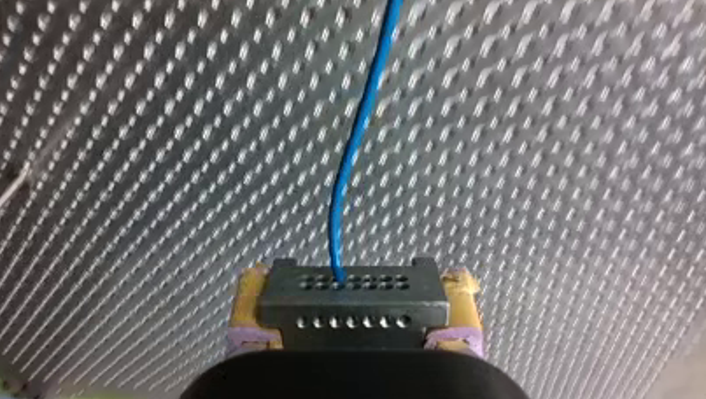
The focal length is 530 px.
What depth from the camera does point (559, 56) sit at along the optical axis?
295mm

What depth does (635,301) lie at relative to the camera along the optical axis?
425mm

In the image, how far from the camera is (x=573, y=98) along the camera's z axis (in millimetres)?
311

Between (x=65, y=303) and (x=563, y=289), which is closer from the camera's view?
(x=563, y=289)

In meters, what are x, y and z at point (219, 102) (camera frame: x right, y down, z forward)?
(-0.085, -0.062, 0.338)

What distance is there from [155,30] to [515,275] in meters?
0.311

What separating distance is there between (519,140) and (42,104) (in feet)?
1.029

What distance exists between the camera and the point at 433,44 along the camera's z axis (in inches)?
11.72

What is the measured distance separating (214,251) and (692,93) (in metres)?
0.352

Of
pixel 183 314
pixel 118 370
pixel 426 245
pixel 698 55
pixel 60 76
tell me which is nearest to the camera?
pixel 698 55

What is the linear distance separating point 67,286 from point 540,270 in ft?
1.397

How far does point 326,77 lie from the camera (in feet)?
1.044

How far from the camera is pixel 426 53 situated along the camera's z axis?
0.302 m

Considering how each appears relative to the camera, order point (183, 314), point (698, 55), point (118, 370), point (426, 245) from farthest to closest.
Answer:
1. point (118, 370)
2. point (183, 314)
3. point (426, 245)
4. point (698, 55)

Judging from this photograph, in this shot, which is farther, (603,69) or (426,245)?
(426,245)

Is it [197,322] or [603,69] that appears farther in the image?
[197,322]

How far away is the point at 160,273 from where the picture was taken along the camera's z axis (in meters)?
0.467

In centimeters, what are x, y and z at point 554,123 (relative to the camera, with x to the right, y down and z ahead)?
(12.2, -4.6, 32.4)

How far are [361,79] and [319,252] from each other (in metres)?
0.162

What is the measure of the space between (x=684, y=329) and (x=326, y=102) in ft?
1.176

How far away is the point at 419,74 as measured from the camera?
31.0cm

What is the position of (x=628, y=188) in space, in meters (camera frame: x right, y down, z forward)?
(0.181, -0.007, 0.350)

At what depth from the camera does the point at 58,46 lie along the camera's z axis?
0.324 metres
